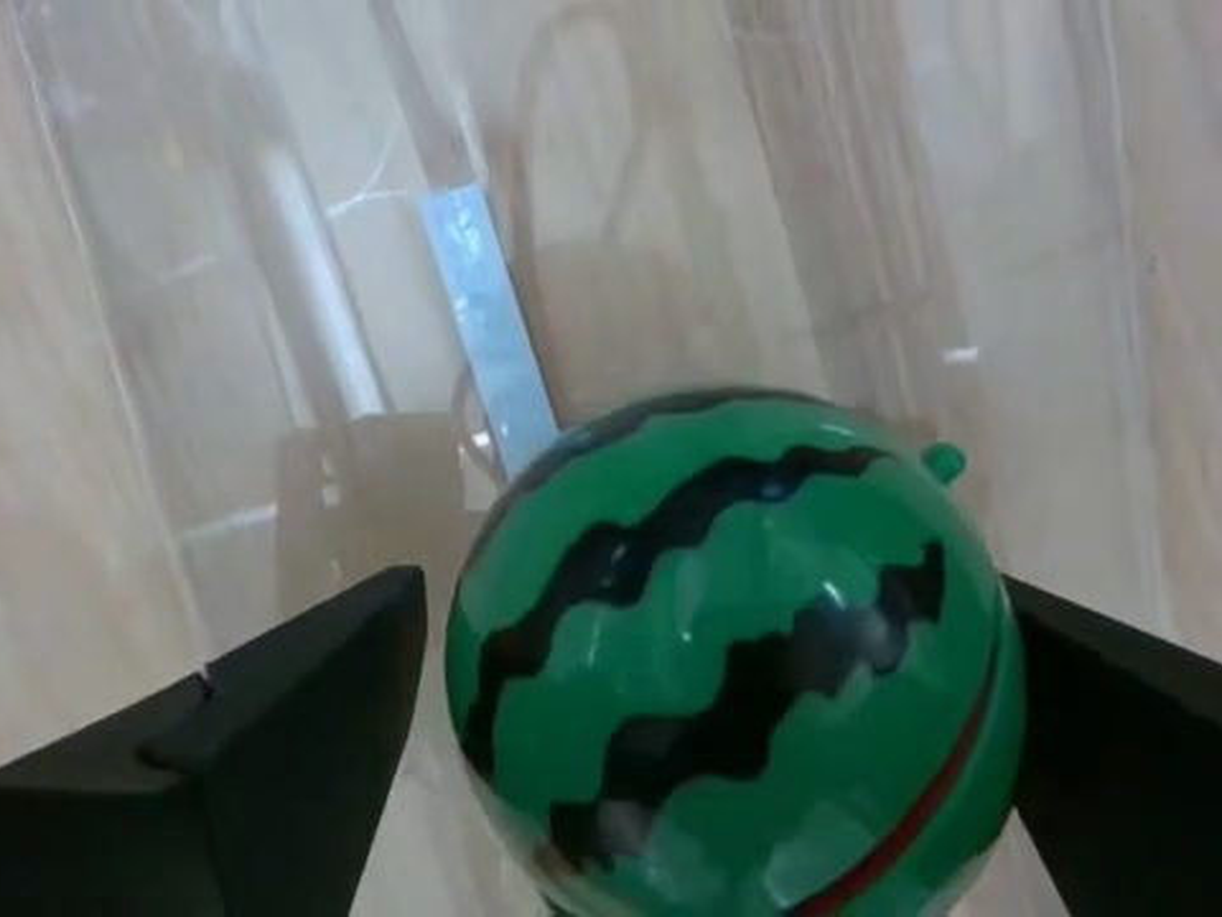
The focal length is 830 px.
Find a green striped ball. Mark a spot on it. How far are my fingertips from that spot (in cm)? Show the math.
Where the fingertips would meet: pixel (694, 610), depth ~ 11.0 cm
Green striped ball: pixel (726, 673), depth ~ 6.9 cm
Ahead = object depth - fingertip depth = 6.9 - 11.0 = -4.1 cm
Right of the fingertips ~ -0.1 cm
Down from the fingertips ~ -0.2 cm
Total distance = sqrt(ahead**2 + right**2 + down**2) = sqrt((-4.1)**2 + (-0.1)**2 + (-0.2)**2) = 4.1 cm
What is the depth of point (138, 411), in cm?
11.9
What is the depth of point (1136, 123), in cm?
11.9
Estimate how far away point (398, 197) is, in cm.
11.6
